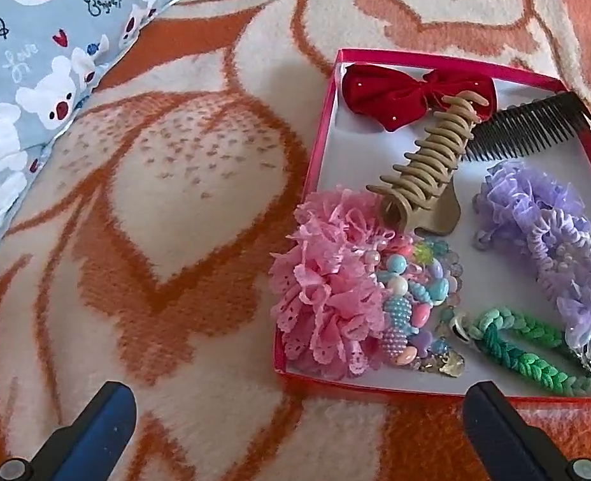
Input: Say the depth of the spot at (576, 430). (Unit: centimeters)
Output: 14.5 cm
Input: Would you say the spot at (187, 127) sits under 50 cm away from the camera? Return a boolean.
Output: true
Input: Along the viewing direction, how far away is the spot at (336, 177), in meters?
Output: 0.262 m
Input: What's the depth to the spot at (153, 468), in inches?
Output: 5.7 in
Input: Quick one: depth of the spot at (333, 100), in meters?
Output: 0.288 m
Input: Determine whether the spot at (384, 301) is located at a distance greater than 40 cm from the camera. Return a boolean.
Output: false
